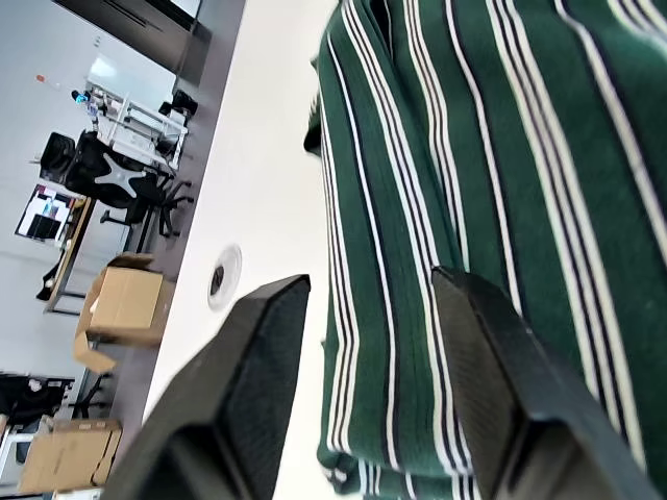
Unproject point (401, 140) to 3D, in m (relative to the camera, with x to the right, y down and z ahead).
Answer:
(0.028, -0.065, 0.159)

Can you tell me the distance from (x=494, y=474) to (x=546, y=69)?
0.139m

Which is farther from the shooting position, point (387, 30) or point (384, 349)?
point (387, 30)

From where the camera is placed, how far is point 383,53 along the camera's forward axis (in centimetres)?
18.3

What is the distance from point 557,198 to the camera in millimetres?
111

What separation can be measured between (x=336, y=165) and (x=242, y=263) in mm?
175

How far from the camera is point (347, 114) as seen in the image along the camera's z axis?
185mm

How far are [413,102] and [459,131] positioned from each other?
40 mm

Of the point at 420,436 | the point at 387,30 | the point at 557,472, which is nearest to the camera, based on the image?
the point at 557,472

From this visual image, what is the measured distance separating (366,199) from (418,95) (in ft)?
0.200

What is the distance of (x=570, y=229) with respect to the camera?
10.6 centimetres

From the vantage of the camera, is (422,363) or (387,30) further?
(387,30)

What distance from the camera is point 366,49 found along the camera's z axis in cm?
18.9

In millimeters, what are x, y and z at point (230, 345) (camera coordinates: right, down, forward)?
(-22, 15, 61)

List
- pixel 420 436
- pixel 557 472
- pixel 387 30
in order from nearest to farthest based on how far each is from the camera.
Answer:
1. pixel 557 472
2. pixel 420 436
3. pixel 387 30

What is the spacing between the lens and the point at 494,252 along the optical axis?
121 millimetres

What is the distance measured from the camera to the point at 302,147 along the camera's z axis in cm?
28.9

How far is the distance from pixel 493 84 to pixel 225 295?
0.939 ft

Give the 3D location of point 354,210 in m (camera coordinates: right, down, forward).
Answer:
(0.005, -0.030, 0.167)

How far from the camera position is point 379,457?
0.408 ft

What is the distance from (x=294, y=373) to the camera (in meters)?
0.084

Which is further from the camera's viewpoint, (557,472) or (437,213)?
(437,213)

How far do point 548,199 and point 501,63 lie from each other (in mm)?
66
